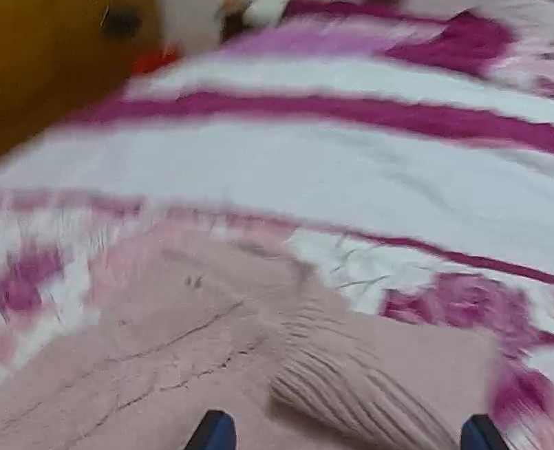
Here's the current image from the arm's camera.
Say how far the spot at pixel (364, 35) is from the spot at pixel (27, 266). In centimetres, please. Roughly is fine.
Best guess: 110 cm.

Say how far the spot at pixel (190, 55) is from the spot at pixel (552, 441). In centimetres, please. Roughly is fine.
Best guess: 266 cm.

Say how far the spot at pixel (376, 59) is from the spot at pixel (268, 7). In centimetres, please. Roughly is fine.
Best guess: 111 cm.

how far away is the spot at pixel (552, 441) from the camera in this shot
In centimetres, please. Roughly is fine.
The spot at pixel (552, 441) sits about 16 cm away.

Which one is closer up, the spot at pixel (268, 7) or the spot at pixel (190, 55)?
The spot at pixel (268, 7) is in front.

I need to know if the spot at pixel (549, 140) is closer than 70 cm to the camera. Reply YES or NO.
YES.

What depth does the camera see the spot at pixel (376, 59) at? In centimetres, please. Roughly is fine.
It's roughly 81 cm from the lens.

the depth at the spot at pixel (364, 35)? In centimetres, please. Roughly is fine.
Estimated at 114 cm.

